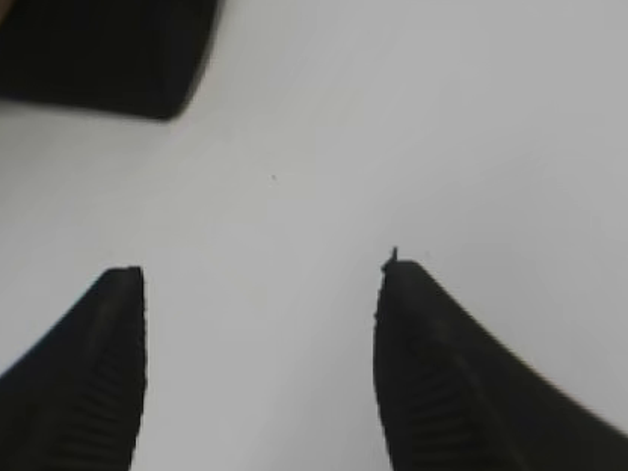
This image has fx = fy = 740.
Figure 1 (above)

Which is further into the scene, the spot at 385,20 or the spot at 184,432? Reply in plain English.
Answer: When the spot at 385,20 and the spot at 184,432 are compared by camera distance, the farther is the spot at 385,20.
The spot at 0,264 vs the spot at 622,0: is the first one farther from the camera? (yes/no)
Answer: No.
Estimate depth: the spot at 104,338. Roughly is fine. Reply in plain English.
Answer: Relative to the camera, the spot at 104,338 sits at a depth of 9 centimetres.
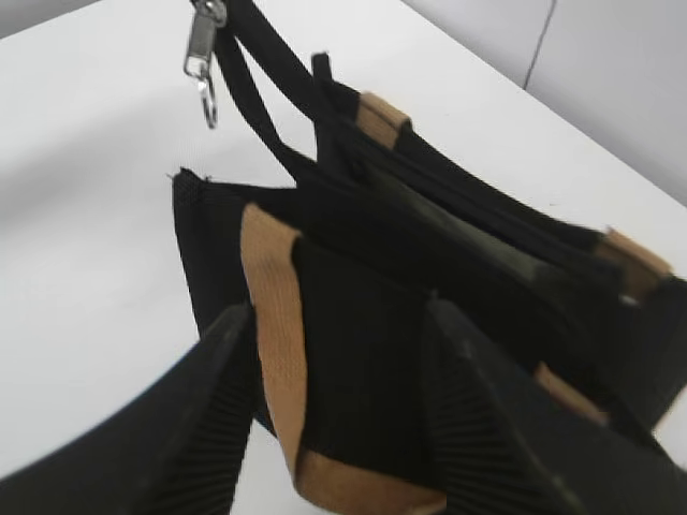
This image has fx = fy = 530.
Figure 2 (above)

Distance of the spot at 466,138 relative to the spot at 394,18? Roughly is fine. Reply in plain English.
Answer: The 3D distance between the spot at 394,18 and the spot at 466,138 comes to 19 centimetres.
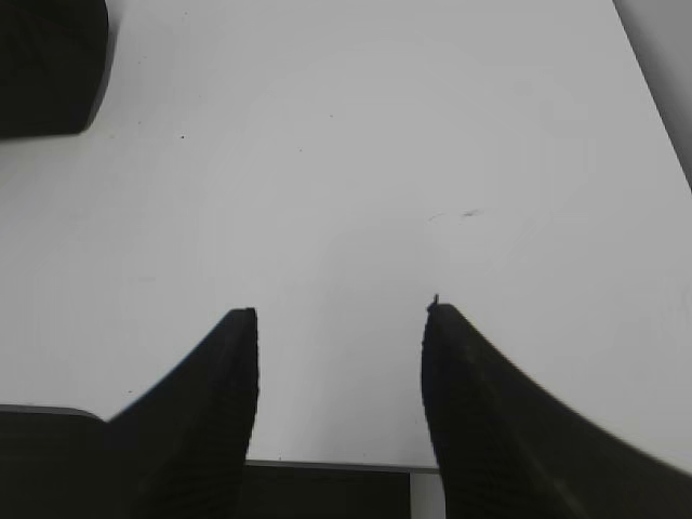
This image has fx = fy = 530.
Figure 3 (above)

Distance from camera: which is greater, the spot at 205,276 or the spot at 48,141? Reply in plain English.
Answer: Ranking the spot at 205,276 and the spot at 48,141 by depth, the farther comes out as the spot at 48,141.
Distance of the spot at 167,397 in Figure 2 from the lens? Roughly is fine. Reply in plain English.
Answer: The spot at 167,397 in Figure 2 has a depth from the camera of 8 centimetres.
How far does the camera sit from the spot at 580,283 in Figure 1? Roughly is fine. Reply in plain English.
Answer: The spot at 580,283 in Figure 1 lies at roughly 43 centimetres from the camera.
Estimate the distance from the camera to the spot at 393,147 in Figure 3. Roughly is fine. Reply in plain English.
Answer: The spot at 393,147 in Figure 3 is at a depth of 45 centimetres.
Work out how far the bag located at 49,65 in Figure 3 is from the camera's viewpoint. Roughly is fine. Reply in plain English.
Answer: The camera sees the bag located at 49,65 in Figure 3 at a depth of 42 centimetres.
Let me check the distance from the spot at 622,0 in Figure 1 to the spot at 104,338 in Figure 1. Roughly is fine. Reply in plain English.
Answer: As the crow flies, the spot at 622,0 in Figure 1 to the spot at 104,338 in Figure 1 is 53 centimetres.
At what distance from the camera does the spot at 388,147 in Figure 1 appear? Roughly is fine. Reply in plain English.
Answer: The spot at 388,147 in Figure 1 is at a depth of 46 centimetres.
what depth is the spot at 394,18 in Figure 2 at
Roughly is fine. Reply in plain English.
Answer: Measured from the camera, the spot at 394,18 in Figure 2 is 59 centimetres away.
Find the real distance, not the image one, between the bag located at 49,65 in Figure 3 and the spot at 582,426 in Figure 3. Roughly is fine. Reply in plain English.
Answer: A straight line from the bag located at 49,65 in Figure 3 to the spot at 582,426 in Figure 3 would be 46 centimetres long.
